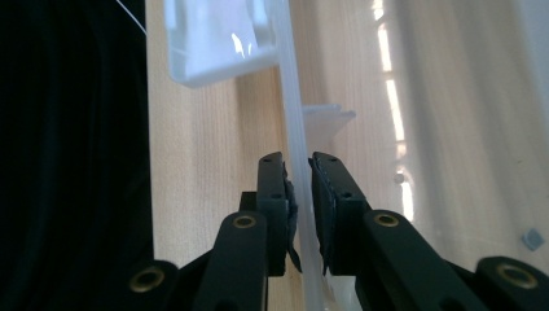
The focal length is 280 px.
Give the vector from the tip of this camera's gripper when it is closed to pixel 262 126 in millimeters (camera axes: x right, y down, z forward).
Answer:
(-16, -25, 71)

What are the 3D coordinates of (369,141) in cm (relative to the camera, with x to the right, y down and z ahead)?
(6.2, -0.9, 18.3)

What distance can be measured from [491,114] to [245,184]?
0.170 meters

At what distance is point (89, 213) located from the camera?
19.5 cm

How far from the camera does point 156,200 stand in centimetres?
17.5

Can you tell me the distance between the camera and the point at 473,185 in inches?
7.08

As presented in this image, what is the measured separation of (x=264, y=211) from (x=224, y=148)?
0.114 m

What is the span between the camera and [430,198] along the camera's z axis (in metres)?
0.178

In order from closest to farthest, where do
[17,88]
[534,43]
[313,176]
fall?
[313,176] < [17,88] < [534,43]

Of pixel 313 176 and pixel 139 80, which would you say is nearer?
pixel 313 176

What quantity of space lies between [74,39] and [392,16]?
22.7 centimetres

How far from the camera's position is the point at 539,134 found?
185 mm

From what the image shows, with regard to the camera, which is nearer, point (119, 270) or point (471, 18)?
point (471, 18)

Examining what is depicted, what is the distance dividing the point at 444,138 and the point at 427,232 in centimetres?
6.2

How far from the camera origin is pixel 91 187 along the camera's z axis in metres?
0.195

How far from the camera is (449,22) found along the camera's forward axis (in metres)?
0.195

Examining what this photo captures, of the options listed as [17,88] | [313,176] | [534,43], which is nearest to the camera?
[313,176]

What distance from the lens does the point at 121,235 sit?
218 mm

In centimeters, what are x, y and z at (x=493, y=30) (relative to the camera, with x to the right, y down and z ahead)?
(15.3, -8.7, 19.5)

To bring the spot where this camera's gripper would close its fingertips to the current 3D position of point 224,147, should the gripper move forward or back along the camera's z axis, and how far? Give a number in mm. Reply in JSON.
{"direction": "forward", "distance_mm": 69}

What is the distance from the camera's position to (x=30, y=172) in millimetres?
167

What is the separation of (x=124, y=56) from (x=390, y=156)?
225 millimetres

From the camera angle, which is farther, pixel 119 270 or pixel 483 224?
pixel 119 270

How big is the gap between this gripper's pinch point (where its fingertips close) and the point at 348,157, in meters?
0.079

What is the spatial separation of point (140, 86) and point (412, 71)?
0.211 meters

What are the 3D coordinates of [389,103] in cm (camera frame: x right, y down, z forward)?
(7.6, -3.5, 18.7)

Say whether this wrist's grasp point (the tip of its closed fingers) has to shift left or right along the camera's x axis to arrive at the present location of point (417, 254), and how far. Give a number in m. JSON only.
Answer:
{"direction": "right", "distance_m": 0.019}
